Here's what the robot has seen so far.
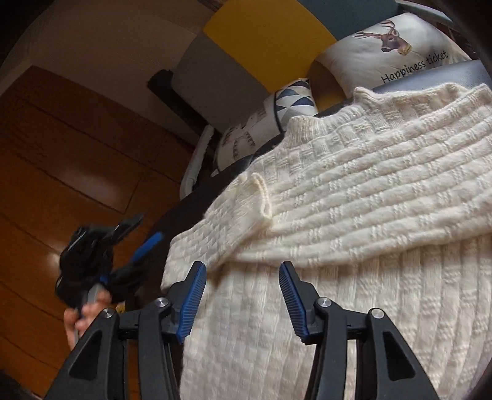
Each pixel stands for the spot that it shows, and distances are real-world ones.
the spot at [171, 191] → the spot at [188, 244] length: 41 inches
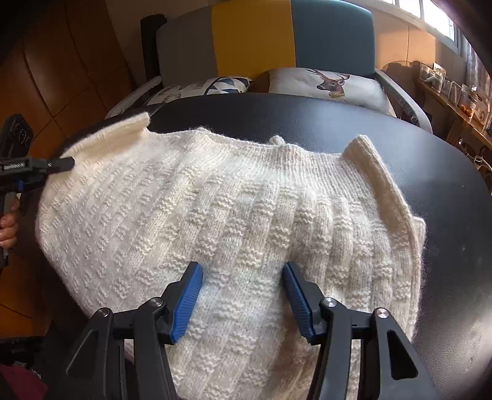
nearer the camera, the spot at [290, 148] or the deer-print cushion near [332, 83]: the spot at [290, 148]
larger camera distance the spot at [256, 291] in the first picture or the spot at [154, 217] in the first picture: the spot at [154, 217] in the first picture
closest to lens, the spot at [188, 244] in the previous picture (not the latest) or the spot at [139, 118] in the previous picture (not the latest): the spot at [188, 244] in the previous picture (not the latest)
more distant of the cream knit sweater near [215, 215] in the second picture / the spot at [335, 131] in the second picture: the spot at [335, 131] in the second picture
